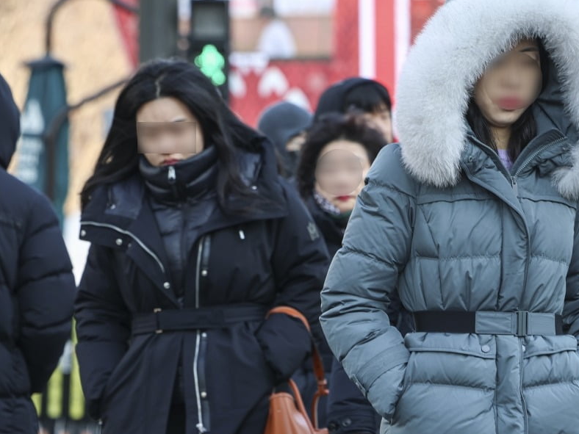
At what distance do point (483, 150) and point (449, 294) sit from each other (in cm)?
42

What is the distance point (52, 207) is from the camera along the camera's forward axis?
11.2 m

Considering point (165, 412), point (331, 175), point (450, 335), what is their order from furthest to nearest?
1. point (331, 175)
2. point (165, 412)
3. point (450, 335)

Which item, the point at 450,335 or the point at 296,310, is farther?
the point at 296,310

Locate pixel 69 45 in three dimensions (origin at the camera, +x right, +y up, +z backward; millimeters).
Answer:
(-4659, 3625, -72360)

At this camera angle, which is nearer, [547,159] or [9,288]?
[547,159]

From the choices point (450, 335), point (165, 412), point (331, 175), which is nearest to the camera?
point (450, 335)

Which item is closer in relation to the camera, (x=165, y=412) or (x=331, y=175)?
(x=165, y=412)

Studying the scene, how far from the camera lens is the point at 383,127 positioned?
14.4m

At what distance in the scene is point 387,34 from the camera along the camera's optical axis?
136 ft

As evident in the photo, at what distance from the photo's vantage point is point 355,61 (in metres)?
40.6

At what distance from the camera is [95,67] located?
73105 millimetres

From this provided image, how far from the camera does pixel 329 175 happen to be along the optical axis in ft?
42.9

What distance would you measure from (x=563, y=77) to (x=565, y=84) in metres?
0.02

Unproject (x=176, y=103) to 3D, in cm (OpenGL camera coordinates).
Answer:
(-36, 37, -1096)

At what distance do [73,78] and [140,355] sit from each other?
206 feet

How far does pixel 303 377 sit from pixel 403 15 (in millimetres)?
29916

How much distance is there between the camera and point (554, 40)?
28.8 feet

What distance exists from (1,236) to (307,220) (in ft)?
3.80

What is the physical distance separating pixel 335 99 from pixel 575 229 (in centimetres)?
591

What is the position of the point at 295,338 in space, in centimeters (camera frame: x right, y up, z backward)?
(2, -38, -1071)

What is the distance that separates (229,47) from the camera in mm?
24634

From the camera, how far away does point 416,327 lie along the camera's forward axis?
847cm
